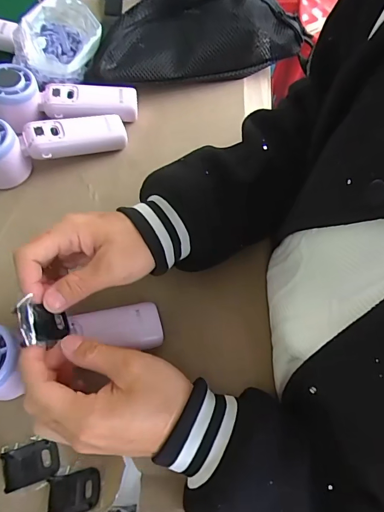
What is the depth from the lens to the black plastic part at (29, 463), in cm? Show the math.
Edge pixels: (2, 472), (59, 455)
Physical size across the line of sight ≈ 4.7 cm
Size in pixels = √((59 − 2)² + (472 − 455)²) = 59 px
Focal length ≈ 390 px
Distance from the camera = focal length × physical size ÷ size in pixels = 390 × 4.7 ÷ 59 = 31.1 cm
